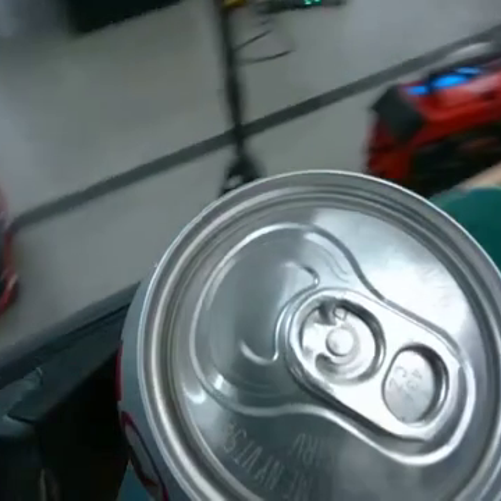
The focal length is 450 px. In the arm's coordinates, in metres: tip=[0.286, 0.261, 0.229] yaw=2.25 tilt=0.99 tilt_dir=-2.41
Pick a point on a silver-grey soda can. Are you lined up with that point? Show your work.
Silver-grey soda can: pixel (327, 359)
Going straight down, the gripper lands at: (291, 333)
Error right in the picture: about 0.005 m
Error up in the picture: about -0.021 m
Picture right, in the arm's axes = (cos(yaw), sin(yaw)) = (cos(2.25), sin(2.25)) = (-0.628, 0.778)
Picture up, in the arm's axes = (-sin(yaw), cos(yaw)) = (-0.778, -0.628)
Move = error right * picture right + error up * picture up = 0.005 * (-0.628, 0.778) + (-0.021) * (-0.778, -0.628) = (0.013, 0.017) m
Target = tip + move = (0.286, 0.261) + (0.013, 0.017) = (0.299, 0.278) m
Distance to move = sqrt(0.013^2 + 0.017^2) = 0.021 m
Lined up (within 0.02 m)? 0.021 >= 0.02, so no
